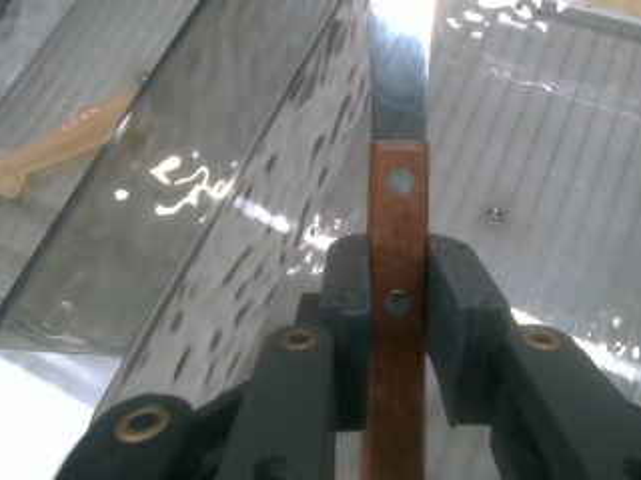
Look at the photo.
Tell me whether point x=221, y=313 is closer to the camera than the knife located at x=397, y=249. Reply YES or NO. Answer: NO.
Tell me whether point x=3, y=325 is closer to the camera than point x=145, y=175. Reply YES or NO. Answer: YES.
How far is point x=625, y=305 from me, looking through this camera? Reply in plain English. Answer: Point x=625, y=305 is at a depth of 6.6 in.
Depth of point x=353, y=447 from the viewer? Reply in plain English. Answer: Point x=353, y=447 appears at a camera distance of 6.7 in.
